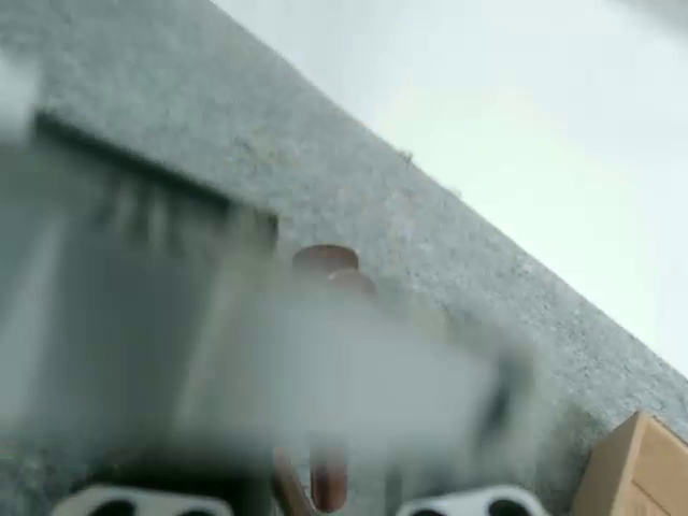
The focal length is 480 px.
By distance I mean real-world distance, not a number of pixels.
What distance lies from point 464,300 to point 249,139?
0.203 metres

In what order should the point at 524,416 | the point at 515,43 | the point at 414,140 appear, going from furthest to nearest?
the point at 414,140, the point at 515,43, the point at 524,416

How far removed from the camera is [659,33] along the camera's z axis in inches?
13.55

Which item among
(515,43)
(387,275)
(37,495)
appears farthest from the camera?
(515,43)

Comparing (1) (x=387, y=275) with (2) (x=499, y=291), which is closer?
(1) (x=387, y=275)

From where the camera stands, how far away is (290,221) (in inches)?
12.64

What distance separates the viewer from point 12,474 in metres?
0.156

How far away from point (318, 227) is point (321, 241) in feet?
0.047

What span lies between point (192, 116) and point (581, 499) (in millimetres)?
347

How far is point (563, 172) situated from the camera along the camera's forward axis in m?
0.408

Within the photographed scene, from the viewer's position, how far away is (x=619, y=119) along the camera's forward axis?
374 millimetres

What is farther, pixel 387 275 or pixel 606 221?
pixel 606 221

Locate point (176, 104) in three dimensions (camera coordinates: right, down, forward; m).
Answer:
(-0.135, -0.115, 0.366)

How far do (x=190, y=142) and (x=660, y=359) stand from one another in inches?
16.10

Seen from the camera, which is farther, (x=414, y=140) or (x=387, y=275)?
(x=414, y=140)

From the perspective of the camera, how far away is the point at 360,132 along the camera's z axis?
1.556 ft

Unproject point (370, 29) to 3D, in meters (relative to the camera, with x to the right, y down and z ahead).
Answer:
(0.013, -0.219, 0.464)

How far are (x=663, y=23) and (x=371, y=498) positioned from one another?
367 mm

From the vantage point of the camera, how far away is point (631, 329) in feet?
1.362

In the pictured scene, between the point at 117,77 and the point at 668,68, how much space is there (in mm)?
399

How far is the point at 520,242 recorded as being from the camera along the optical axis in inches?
17.57

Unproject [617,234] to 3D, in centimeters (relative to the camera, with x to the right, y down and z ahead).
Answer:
(21.4, -1.9, 39.9)

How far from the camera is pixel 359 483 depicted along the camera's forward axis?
0.205 metres
